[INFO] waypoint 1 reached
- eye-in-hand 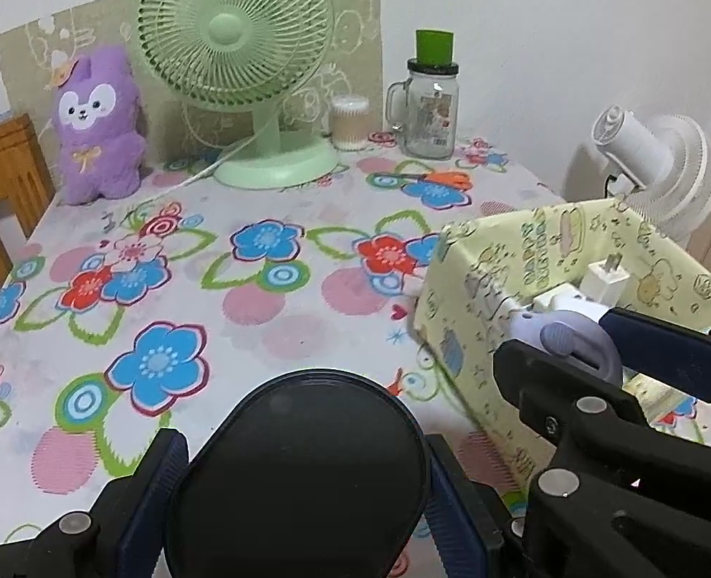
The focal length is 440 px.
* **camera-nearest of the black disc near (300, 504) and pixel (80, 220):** the black disc near (300, 504)
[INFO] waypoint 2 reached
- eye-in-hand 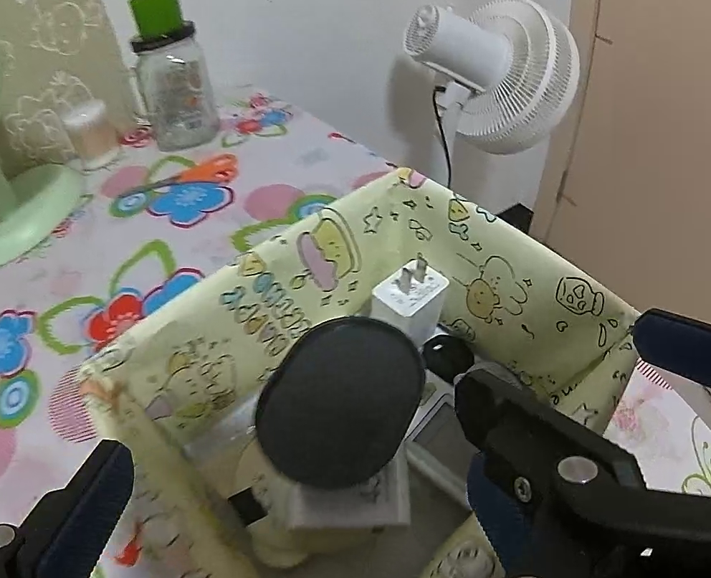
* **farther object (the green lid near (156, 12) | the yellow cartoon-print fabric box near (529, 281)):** the green lid
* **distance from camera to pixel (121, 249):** 13.6 inches
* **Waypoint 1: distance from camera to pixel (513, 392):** 4.8 inches
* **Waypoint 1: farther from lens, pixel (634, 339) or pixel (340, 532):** pixel (634, 339)
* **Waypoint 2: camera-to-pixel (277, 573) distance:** 6.9 inches
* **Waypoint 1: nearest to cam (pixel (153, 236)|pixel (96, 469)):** pixel (96, 469)
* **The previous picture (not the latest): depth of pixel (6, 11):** 15.6 inches
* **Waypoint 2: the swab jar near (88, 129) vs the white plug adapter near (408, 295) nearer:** the white plug adapter
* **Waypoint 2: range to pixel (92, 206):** 15.6 inches
